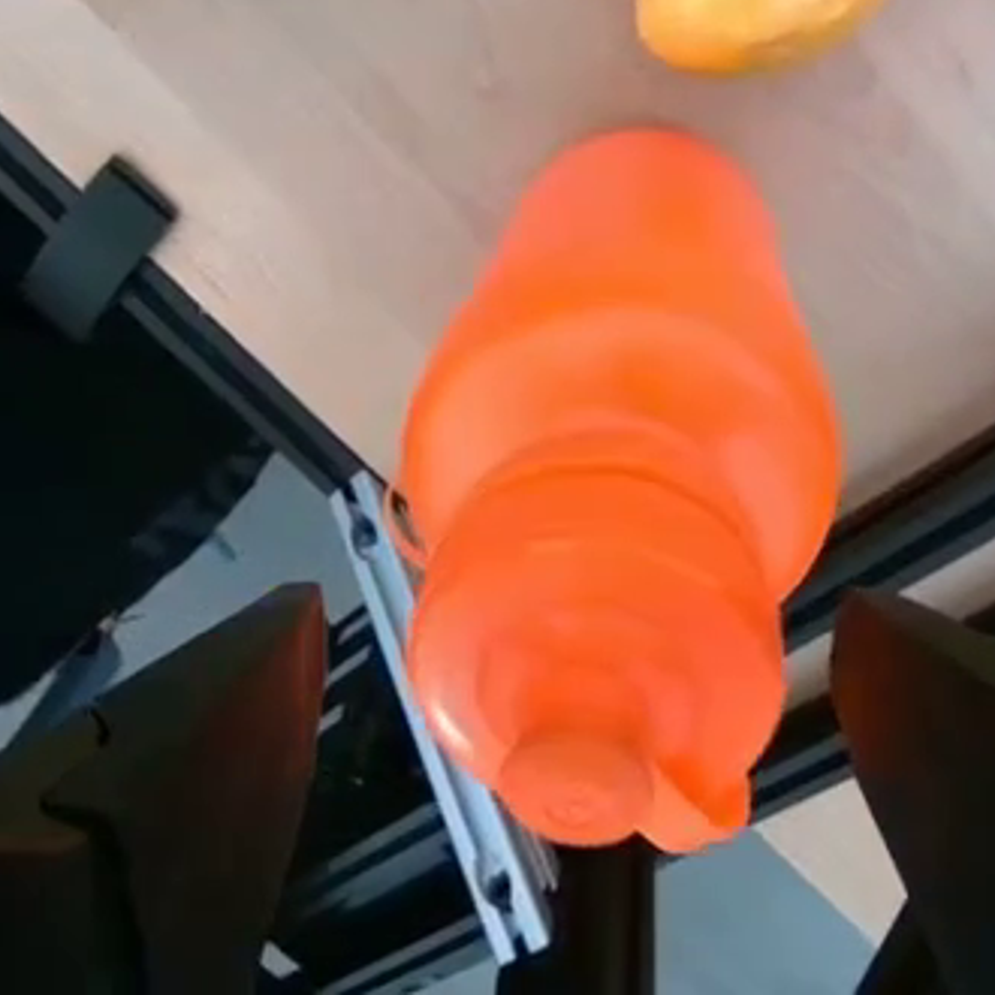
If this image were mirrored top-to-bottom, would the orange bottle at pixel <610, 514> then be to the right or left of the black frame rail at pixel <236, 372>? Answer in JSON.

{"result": "right"}

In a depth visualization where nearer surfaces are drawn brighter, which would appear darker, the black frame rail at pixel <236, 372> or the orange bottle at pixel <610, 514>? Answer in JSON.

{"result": "the black frame rail"}

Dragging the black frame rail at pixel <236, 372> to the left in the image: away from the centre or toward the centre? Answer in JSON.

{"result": "away from the centre"}

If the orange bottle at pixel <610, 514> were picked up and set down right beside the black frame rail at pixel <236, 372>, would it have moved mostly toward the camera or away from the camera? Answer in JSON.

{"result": "away from the camera"}

